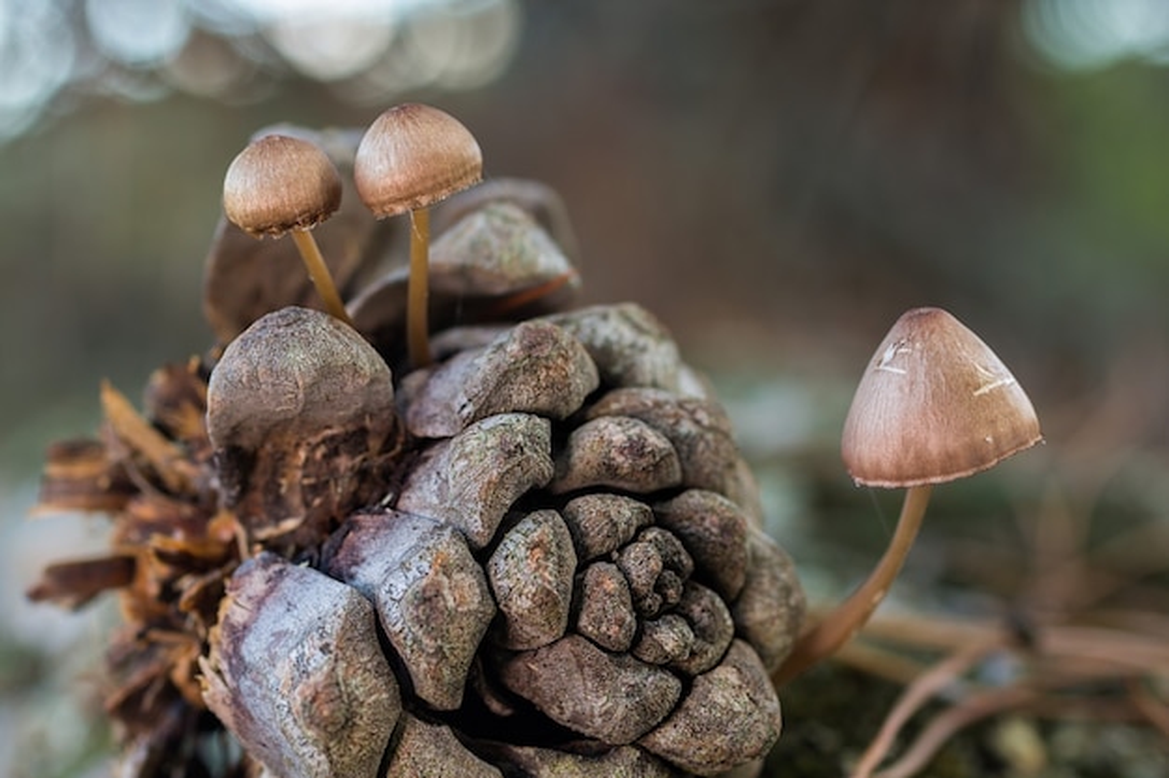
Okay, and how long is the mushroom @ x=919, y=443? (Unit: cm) About 3.4 cm
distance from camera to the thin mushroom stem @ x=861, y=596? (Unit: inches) About 5.2 in
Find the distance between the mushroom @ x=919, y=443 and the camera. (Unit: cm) About 11.3 cm
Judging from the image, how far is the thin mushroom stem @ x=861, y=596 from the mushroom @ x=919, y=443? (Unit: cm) About 2.5 cm
